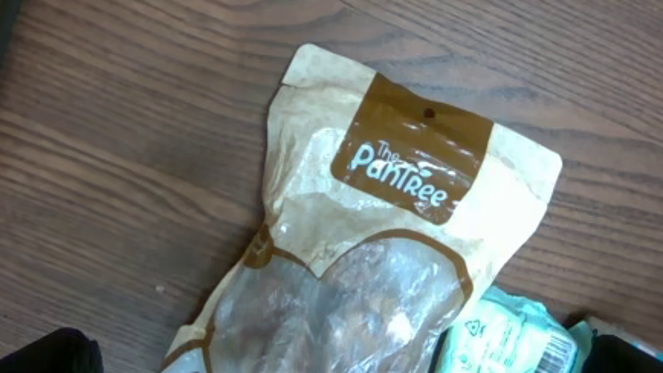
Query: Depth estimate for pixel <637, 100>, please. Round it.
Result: ~29 centimetres
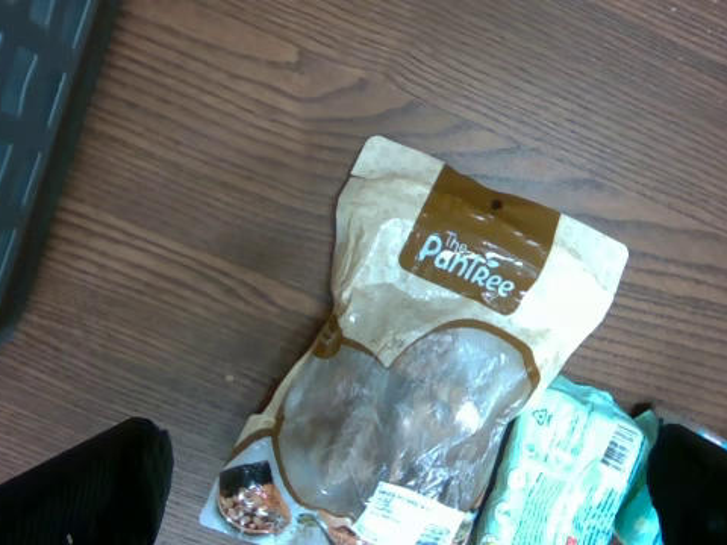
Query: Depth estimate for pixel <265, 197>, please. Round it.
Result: ~28 centimetres
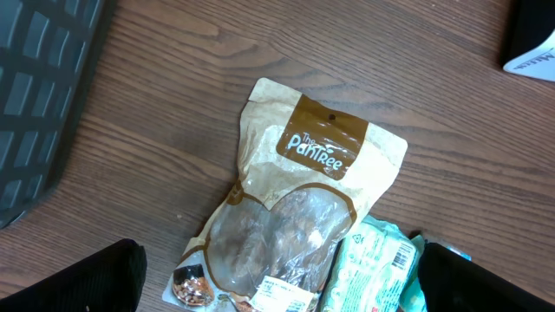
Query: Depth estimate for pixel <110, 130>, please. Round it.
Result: ~27 centimetres
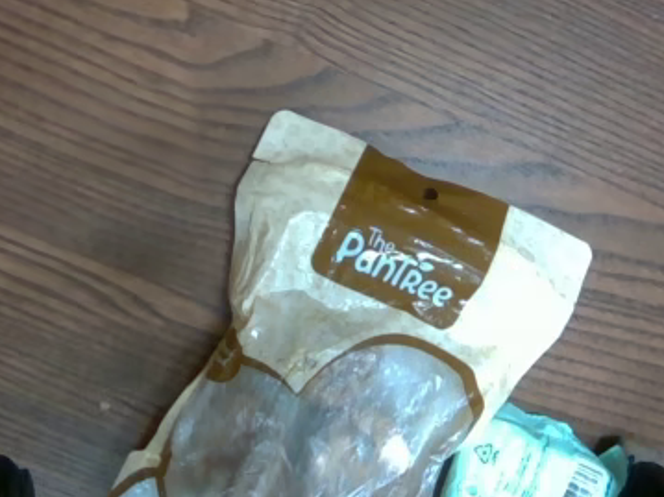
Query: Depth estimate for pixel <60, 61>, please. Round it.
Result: ~27 centimetres
